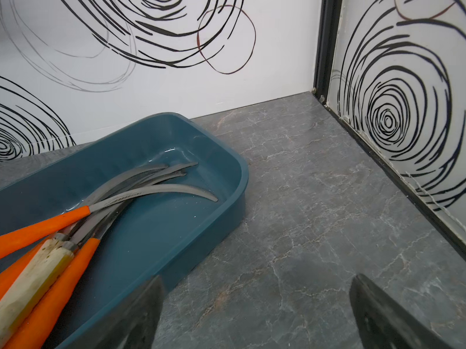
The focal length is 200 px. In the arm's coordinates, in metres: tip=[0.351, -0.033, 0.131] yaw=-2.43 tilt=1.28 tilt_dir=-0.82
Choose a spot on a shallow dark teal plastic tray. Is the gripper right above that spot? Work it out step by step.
Shallow dark teal plastic tray: at (167, 230)
Going straight down, the gripper lands at: (273, 336)
Error right in the image ≈ -0.135 m
Error up in the image ≈ 0.104 m
Image right, in the arm's axes = (cos(yaw), sin(yaw)) = (cos(-2.43), sin(-2.43)) = (-0.757, -0.653)
Image up, in the arm's axes = (-sin(yaw), cos(yaw)) = (0.653, -0.757)
Move = error right · image right + error up · image up = -0.135 · (-0.757, -0.653) + 0.104 · (0.653, -0.757) = (0.170, 0.009) m
Target = tip + move = (0.351, -0.033) + (0.170, 0.009) = (0.521, -0.024) m
Length of the move = √(0.170² + 0.009²) = 0.170 m
Lined up (within 0.02 m)? 0.170 ≥ 0.02, so no
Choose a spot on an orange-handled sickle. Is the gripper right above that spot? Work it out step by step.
Orange-handled sickle: at (33, 331)
Going straight down, the gripper lands at: (273, 336)
Error right in the image ≈ -0.203 m
Error up in the image ≈ -0.002 m
Image right, in the arm's axes = (cos(yaw), sin(yaw)) = (cos(-2.43), sin(-2.43)) = (-0.757, -0.653)
Image up, in the arm's axes = (-sin(yaw), cos(yaw)) = (0.653, -0.757)
Move = error right · image right + error up · image up = -0.203 · (-0.757, -0.653) + (-0.002) · (0.653, -0.757) = (0.152, 0.134) m
Target = tip + move = (0.351, -0.033) + (0.152, 0.134) = (0.503, 0.101) m
Length of the move = √(0.152² + 0.134²) = 0.203 m
Lined up (within 0.02 m)? 0.203 ≥ 0.02, so no
